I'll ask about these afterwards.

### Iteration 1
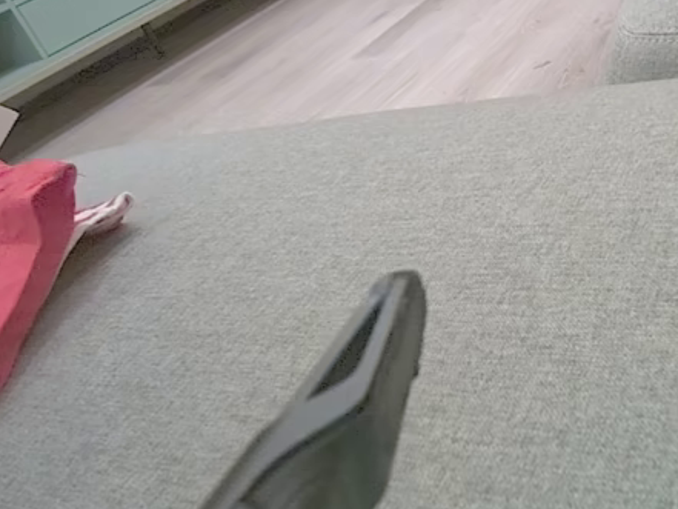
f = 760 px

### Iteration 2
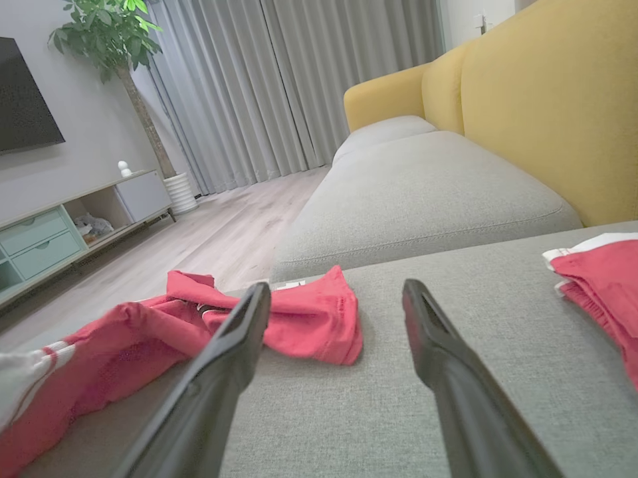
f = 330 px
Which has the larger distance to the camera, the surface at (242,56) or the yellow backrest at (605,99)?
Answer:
the surface at (242,56)
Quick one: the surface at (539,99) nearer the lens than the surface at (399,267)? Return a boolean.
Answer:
false
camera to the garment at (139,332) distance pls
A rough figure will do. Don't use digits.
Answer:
two hundred eighty-one millimetres
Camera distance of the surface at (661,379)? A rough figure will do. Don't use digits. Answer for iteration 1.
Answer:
one hundred fifty-six millimetres
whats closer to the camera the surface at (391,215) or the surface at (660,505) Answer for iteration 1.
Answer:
the surface at (660,505)
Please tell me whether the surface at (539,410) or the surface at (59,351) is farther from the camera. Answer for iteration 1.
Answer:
the surface at (59,351)
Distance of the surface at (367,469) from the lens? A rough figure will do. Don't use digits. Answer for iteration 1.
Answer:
eighty-six millimetres
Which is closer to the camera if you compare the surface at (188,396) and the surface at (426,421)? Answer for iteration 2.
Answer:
the surface at (188,396)
